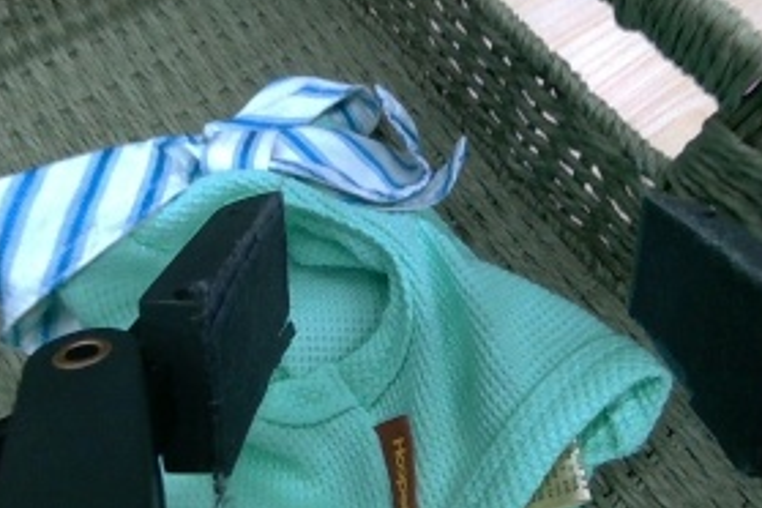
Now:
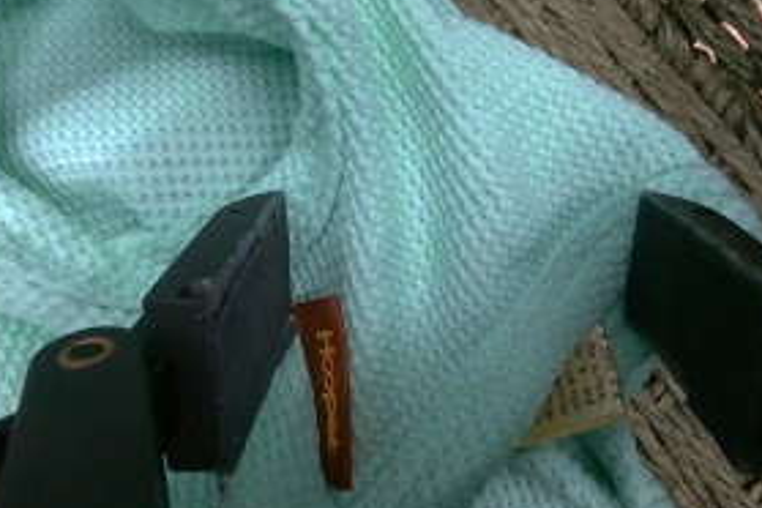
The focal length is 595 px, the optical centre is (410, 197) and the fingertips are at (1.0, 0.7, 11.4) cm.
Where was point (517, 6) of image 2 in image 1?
[508, 252]
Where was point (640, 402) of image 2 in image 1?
[601, 505]
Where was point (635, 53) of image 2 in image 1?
[580, 279]
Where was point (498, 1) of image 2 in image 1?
[497, 249]
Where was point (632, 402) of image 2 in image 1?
[596, 507]
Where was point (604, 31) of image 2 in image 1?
[561, 266]
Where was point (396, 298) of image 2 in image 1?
[444, 415]
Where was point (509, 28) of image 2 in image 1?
[504, 265]
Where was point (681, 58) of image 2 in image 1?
[609, 282]
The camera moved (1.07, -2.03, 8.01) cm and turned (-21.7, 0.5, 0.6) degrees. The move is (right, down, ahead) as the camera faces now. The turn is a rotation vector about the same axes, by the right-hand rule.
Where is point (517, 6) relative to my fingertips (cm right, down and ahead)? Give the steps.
Same point in image 1: (508, 252)
Lens distortion: small
With the camera's turn undone = (508, 252) rotated by (21.7, -0.5, -0.6) degrees = (506, 21)
Shift in y = 21 − 6 = 15 px
Pixels from centre = 21 − 197 = -176 px
Depth = (focal length × move down − pixels from centre × move ahead) ÷ shift = (595 × (-2.03) − (-176) × 8.01) ÷ 15 = (-1207.85 − (-1409.76)) ÷ 15 = 201.91 ÷ 15 = 13.5 cm
Right of the camera = (x − centre x) × depth ÷ focal length = (517 − 410) × 13.5 ÷ 595 = 2.4 cm
Down from the camera = (y − centre y) × depth ÷ focal length = (6 − 197) × 13.5 ÷ 595 = -4.3 cm
Offset = (right, down, depth) − fingertips = (2.4, -4.3, 13.5) − (1.0, 0.7, 11.4) = (1.4, -5.0, 2.1) cm
Between the fingers? no
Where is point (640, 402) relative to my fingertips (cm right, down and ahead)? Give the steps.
Same point in image 1: (601, 505)
Lens distortion: small
With the camera's turn undone = (601, 505) rotated by (21.7, -0.5, -0.6) degrees = (577, 254)
Shift in y = 254 − 402 = -148 px
Pixels from centre = 254 − 197 = 57 px
Depth = (focal length × move down − pixels from centre × move ahead) ÷ shift = (595 × (-2.03) − 57 × 8.01) ÷ (-148) = (-1207.85 − 456.57) ÷ (-148) = -1664.42 ÷ (-148) = 11.2 cm
Right of the camera = (x − centre x) × depth ÷ focal length = (640 − 410) × 11.2 ÷ 595 = 4.3 cm
Down from the camera = (y − centre y) × depth ÷ focal length = (402 − 197) × 11.2 ÷ 595 = 3.9 cm
Offset = (right, down, depth) − fingertips = (4.3, 3.9, 11.2) − (1.0, 0.7, 11.4) = (3.3, 3.2, -0.2) cm
Between the fingers? no
